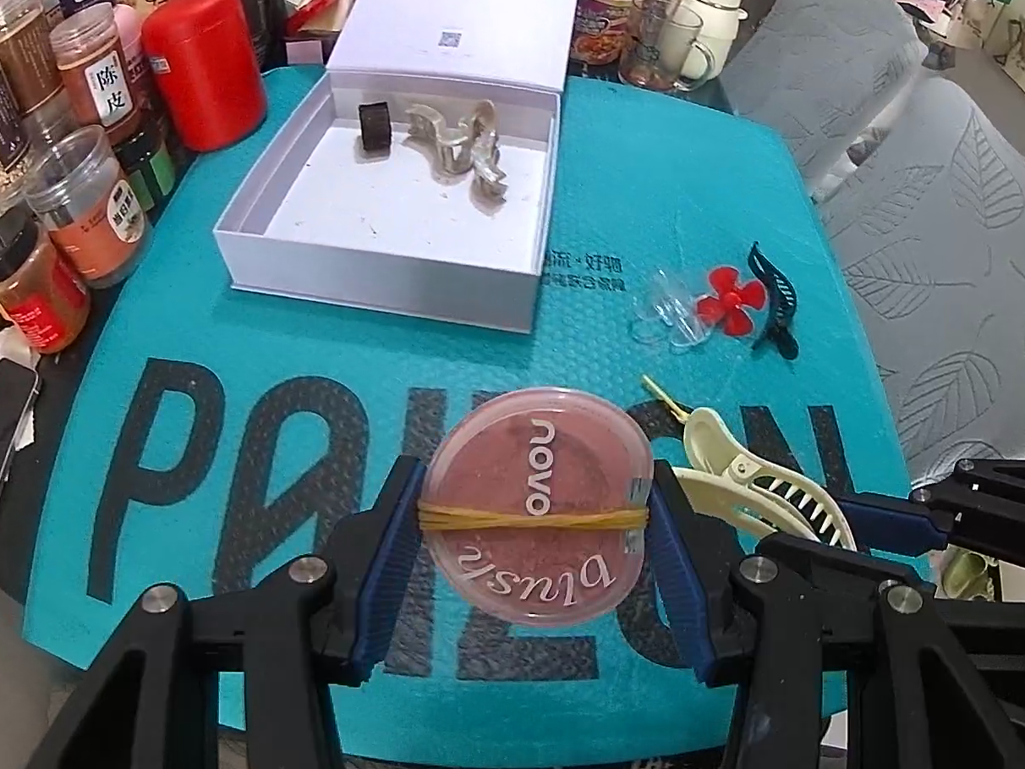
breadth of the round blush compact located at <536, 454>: 5 centimeters.
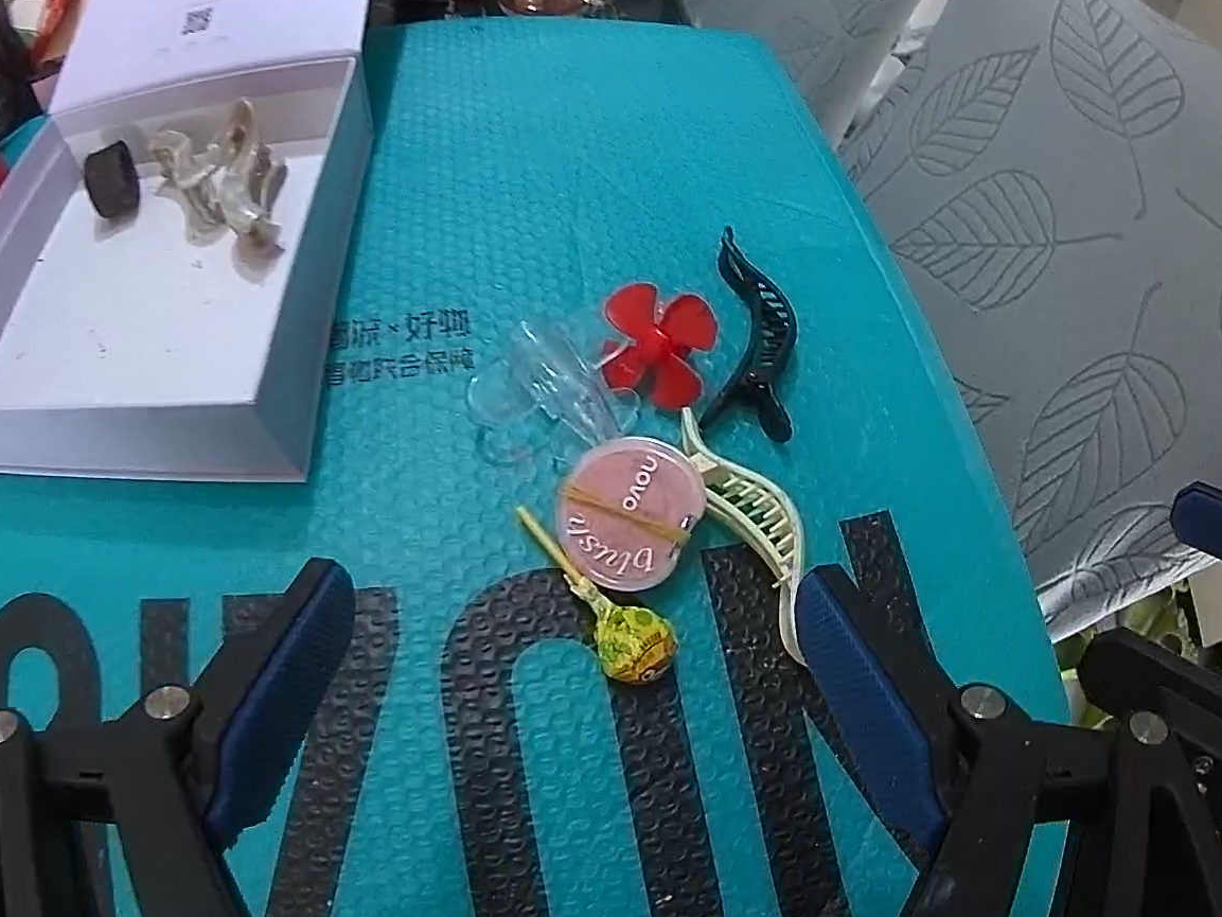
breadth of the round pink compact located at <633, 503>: 5 centimeters.
